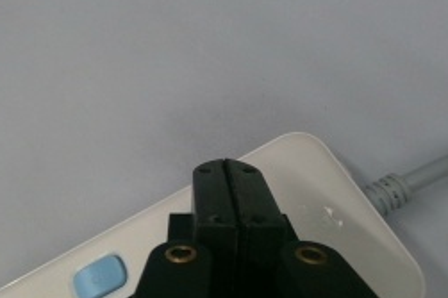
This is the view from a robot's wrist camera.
End to end, the blue switch near (100, 277) spans about eighteen millimetres.
The physical width of the blue switch near (100, 277) comes out to twelve millimetres.
Seen from the camera, the power strip lies at a depth of one hundred twenty-six millimetres.
A string stretched from the blue switch near (100, 277) to the power strip near (334, 218) would measure eighty-one millimetres.
